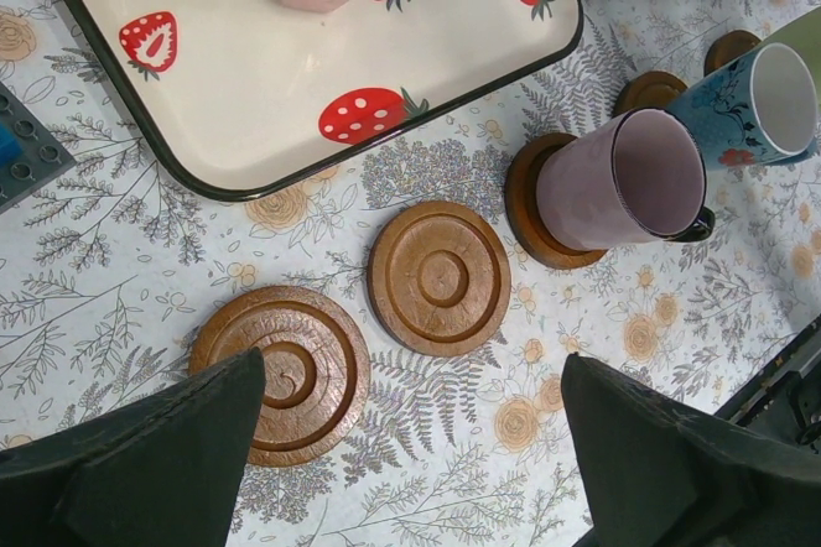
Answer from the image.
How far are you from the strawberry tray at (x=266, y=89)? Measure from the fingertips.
25.9 cm
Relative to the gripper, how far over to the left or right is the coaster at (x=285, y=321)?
Left 8.1 cm
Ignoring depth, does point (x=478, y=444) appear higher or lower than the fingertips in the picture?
Lower
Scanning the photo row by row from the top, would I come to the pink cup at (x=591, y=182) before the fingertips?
Yes
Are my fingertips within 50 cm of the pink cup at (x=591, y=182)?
Yes
